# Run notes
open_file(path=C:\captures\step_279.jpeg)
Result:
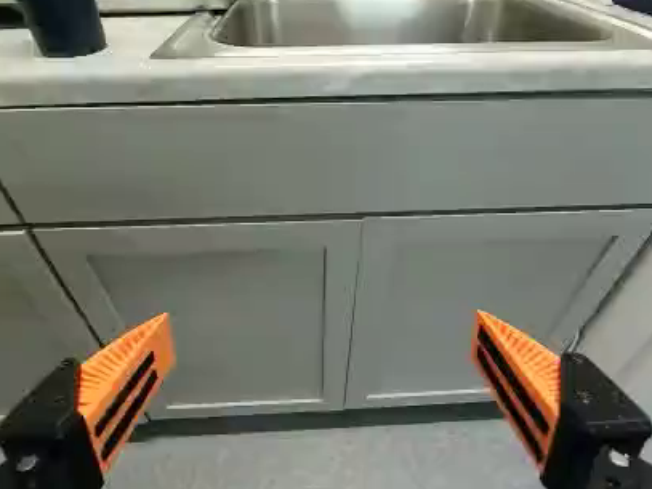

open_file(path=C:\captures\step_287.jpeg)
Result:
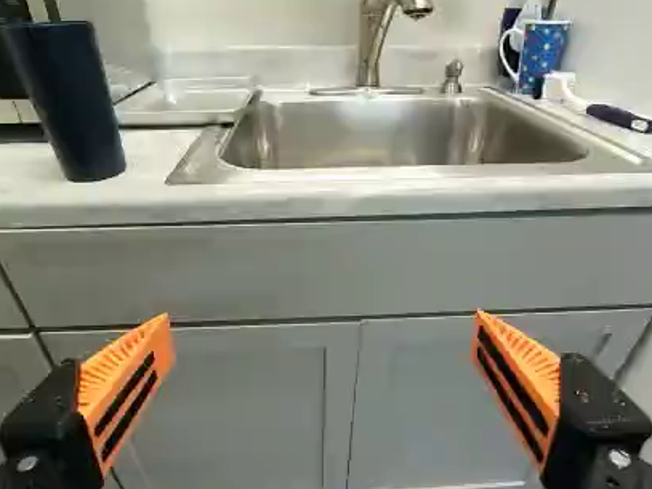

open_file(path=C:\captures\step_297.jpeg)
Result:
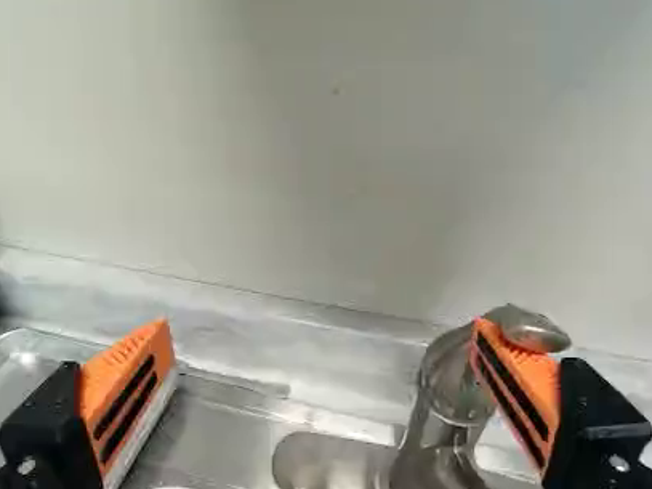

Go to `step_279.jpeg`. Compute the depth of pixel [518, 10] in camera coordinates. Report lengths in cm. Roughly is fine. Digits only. 73
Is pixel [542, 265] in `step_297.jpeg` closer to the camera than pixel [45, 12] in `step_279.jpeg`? Yes
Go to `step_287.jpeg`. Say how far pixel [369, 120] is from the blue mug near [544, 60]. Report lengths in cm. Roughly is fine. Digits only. 38
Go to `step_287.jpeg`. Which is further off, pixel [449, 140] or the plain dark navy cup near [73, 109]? pixel [449, 140]
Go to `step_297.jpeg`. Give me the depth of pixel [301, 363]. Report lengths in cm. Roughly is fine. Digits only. 40
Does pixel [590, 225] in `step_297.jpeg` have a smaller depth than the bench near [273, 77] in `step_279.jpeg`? Yes
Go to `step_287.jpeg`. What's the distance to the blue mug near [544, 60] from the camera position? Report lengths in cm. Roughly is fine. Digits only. 80
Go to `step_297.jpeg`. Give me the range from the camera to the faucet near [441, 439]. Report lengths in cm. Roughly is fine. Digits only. 24
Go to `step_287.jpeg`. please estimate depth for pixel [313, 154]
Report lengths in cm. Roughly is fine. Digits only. 88
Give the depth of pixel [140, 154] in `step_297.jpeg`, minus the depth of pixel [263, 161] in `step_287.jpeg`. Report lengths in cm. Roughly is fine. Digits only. -53
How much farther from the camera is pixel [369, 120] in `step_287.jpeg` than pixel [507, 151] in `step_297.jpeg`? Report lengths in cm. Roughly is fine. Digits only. 61
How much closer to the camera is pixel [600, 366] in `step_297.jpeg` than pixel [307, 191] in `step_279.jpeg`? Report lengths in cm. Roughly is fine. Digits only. 18
